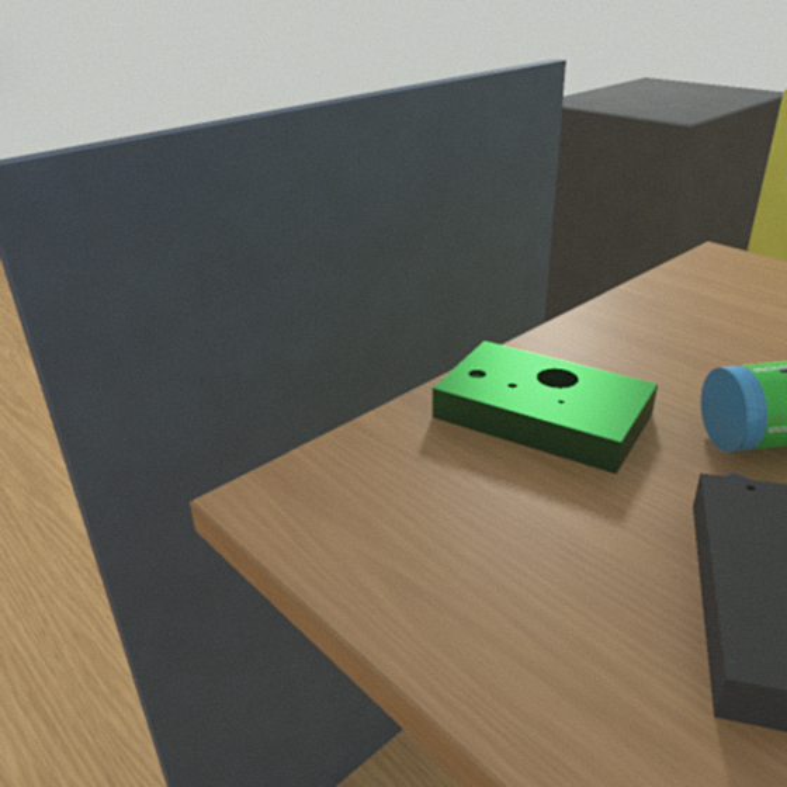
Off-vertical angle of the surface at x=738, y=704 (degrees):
0 degrees
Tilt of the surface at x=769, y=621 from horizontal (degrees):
0 degrees
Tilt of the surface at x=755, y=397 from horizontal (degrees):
43 degrees
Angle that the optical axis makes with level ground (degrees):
31 degrees
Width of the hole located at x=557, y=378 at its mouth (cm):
3.4 cm
